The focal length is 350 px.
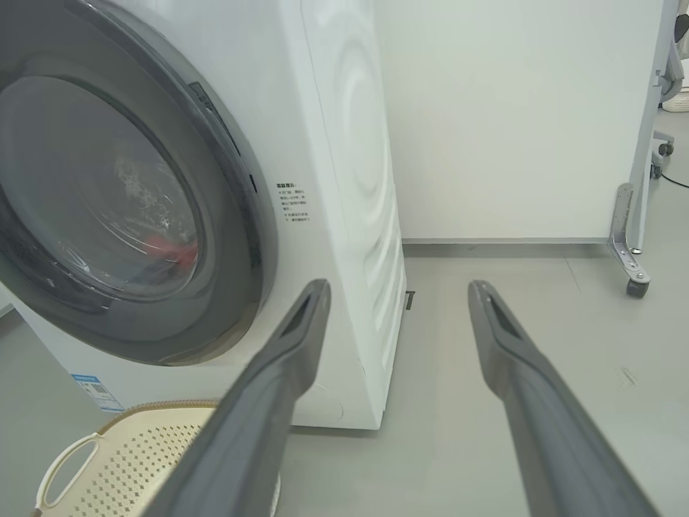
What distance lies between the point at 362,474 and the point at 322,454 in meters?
0.078

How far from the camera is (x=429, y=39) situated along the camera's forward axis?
0.757m

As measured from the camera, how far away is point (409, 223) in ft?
3.332

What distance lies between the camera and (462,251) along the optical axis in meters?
1.065

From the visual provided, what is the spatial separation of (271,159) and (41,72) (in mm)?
259

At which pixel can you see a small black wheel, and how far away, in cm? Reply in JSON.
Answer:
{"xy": [636, 289], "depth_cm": 74.2}

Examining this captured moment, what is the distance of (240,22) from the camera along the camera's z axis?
0.309m

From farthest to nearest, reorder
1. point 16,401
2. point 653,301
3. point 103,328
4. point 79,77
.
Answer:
point 16,401, point 653,301, point 103,328, point 79,77

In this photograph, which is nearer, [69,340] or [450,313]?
[69,340]

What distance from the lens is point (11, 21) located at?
1.115 ft

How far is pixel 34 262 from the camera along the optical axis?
53.1cm

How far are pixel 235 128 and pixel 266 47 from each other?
0.081 m

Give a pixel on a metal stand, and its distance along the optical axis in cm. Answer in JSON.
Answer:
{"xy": [623, 237], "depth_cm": 84.2}

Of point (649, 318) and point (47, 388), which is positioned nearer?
point (649, 318)

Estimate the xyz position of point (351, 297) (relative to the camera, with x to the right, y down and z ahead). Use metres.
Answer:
(0.010, 0.051, 0.461)

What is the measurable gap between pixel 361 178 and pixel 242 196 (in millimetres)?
204

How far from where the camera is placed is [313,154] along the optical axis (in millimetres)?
358

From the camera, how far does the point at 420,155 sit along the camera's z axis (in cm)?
90.1

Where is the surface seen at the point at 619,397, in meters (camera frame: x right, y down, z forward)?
(0.483, 0.246, 0.558)
